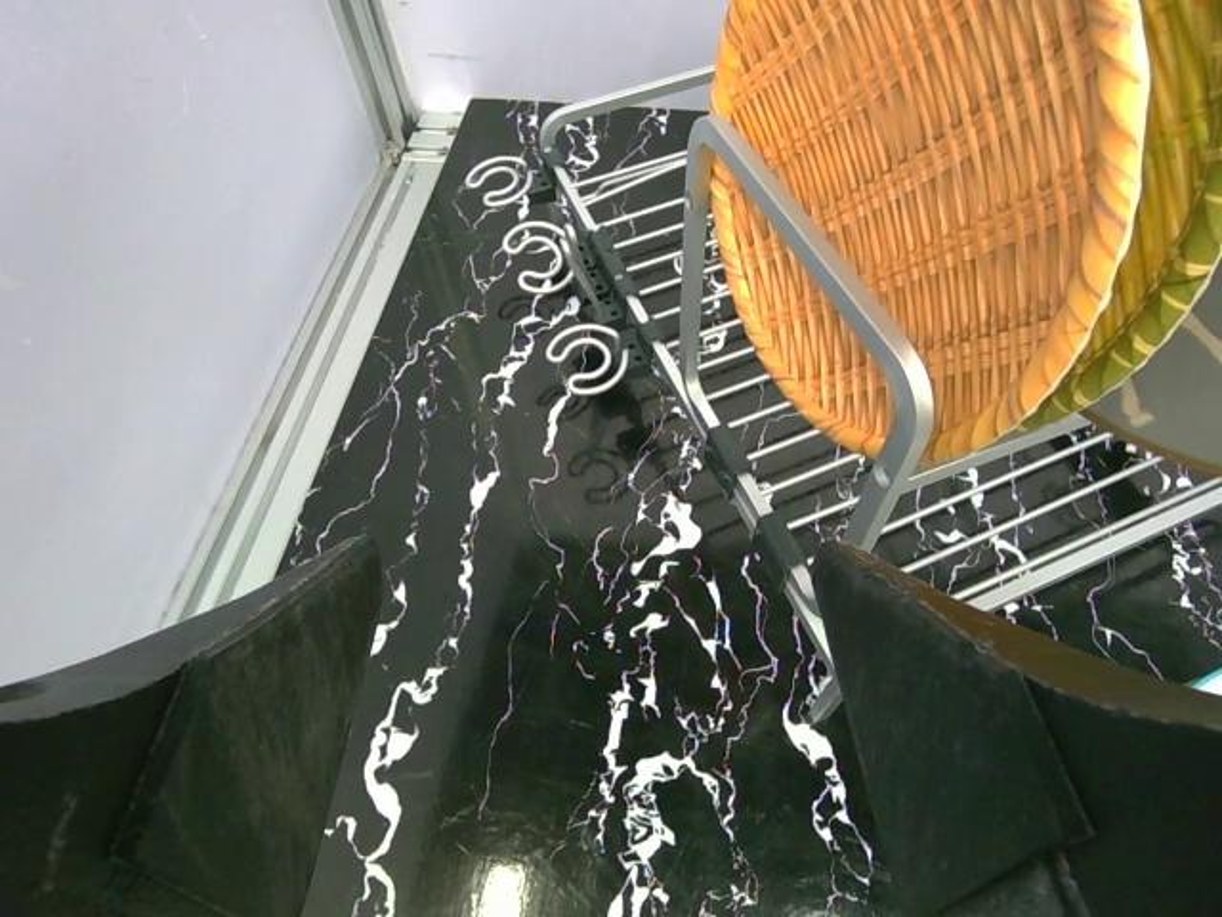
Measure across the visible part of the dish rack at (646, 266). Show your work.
True span ≈ 36.6 cm
Edges: (540, 141), (914, 528)
Span in the image = √((914 - 540)² + (528 - 141)²) = 538 px
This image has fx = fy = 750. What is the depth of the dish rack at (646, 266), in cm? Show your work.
Distance = focal length × true span / span in the image = 750 × 36.6 / 538 = 51.0 cm
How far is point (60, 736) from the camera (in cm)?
6.1
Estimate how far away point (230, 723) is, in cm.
8.8
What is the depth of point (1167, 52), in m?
0.155
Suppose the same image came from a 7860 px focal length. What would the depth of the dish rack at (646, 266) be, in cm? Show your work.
Distance = focal length × true span / span in the image = 7860 × 36.6 / 538 = 534.7 cm
